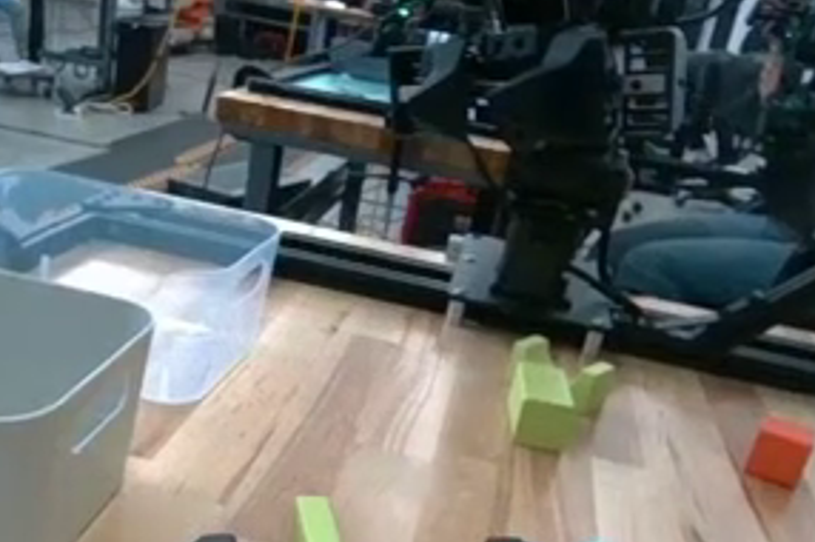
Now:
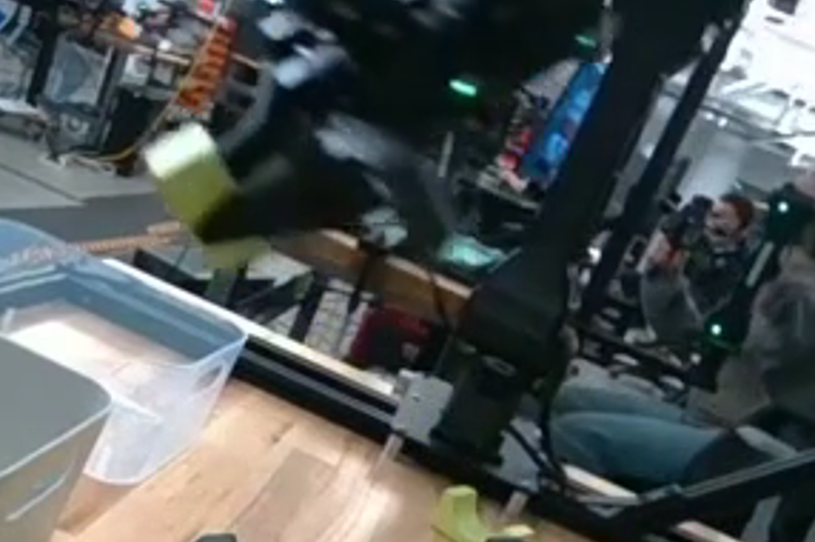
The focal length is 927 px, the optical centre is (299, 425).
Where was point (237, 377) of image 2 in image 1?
[283, 277]
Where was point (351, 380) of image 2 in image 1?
[401, 256]
